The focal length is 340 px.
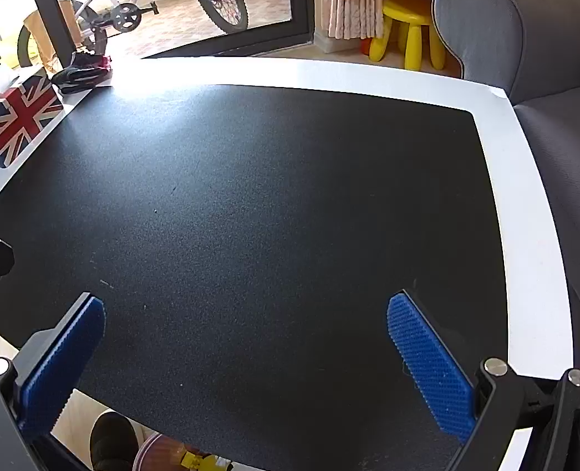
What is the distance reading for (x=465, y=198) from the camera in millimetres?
328

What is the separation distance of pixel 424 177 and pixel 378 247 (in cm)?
10.8

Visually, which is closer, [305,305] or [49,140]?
[305,305]

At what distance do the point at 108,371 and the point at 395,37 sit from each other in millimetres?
1578

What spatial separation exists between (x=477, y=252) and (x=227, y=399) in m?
0.251

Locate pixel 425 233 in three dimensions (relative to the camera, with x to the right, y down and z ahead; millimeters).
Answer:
(128, 0, 305)

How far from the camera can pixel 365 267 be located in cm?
29.0

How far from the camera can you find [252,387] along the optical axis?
235 millimetres

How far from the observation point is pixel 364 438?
209 millimetres

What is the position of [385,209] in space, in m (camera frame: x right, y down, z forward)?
(0.094, -0.024, 0.324)

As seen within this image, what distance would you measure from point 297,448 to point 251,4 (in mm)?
2353

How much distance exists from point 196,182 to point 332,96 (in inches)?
8.86

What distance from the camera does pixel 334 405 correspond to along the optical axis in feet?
0.739

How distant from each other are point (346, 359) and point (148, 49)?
1.736 metres

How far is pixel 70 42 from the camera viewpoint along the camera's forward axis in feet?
3.336

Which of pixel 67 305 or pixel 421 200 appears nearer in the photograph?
pixel 67 305

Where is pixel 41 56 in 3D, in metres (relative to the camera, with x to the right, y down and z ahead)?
(-1.203, -0.867, 1.171)

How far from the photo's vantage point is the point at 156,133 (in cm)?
41.5

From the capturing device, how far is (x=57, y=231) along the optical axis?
1.066 feet

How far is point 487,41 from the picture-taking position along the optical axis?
0.441 m

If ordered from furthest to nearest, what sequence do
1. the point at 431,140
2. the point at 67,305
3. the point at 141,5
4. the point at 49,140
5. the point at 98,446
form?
the point at 141,5 > the point at 98,446 > the point at 49,140 > the point at 431,140 > the point at 67,305

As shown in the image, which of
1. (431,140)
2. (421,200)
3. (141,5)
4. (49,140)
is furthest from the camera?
(141,5)

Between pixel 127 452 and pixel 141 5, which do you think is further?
pixel 141 5
